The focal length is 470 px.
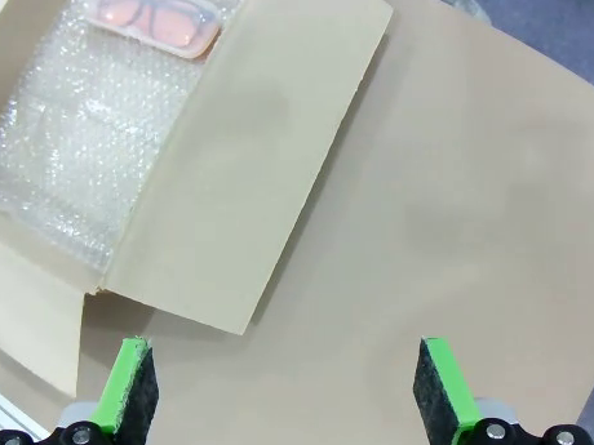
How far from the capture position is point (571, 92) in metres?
0.42

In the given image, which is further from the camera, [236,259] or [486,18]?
[486,18]

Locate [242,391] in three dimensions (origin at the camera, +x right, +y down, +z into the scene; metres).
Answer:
(-0.051, 0.154, 0.408)

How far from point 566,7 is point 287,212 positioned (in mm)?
1487

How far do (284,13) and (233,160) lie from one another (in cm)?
13.0

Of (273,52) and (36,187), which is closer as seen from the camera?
(273,52)

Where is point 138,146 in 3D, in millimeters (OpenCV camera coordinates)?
(-153, -73, 431)

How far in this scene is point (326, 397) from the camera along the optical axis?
1.317 ft

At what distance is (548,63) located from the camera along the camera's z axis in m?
0.42

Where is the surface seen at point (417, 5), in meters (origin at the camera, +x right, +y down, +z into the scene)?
(0.123, -0.226, 0.439)

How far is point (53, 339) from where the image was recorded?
0.34 metres

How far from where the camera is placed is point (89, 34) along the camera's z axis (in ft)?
1.48

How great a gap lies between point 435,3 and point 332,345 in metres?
0.36

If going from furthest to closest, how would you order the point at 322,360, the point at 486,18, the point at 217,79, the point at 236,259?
the point at 486,18 → the point at 322,360 → the point at 236,259 → the point at 217,79

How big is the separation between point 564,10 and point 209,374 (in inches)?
62.26

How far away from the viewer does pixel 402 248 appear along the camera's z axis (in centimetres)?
41.1

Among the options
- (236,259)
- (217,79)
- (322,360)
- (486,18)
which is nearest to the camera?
(217,79)

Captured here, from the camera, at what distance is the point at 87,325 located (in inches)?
16.79

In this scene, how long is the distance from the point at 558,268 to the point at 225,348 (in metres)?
0.32

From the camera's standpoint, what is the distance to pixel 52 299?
13.05 inches

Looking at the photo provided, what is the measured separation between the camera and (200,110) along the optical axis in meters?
0.34

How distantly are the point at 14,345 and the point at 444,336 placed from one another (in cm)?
39.3
